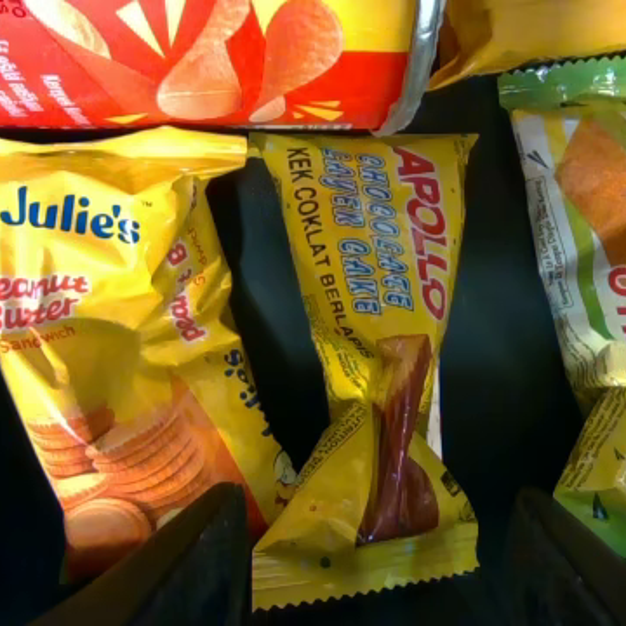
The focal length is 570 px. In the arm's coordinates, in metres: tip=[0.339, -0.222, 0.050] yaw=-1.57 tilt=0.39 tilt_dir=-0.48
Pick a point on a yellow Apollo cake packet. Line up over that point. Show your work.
Yellow Apollo cake packet: at (372, 531)
Spot straight below the gripper: (356, 482)
Error right in the picture ≈ 0.003 m
Error up in the picture ≈ -0.009 m
Picture right, in the arm's axes = (cos(yaw), sin(yaw)) = (cos(-1.57), sin(-1.57)) = (0.001, -1.000)
Picture up, in the arm's axes = (-sin(yaw), cos(yaw)) = (1.000, 0.001)
Move = error right · picture right + error up · picture up = 0.003 · (0.001, -1.000) + (-0.009) · (1.000, 0.001) = (-0.009, -0.003) m
Target = tip + move = (0.339, -0.222) + (-0.009, -0.003) = (0.330, -0.225) m
Length of the move = √((-0.009)² + (-0.003)²) = 0.009 m
Already lined up (within 0.02 m)? 0.009 < 0.02, so yes
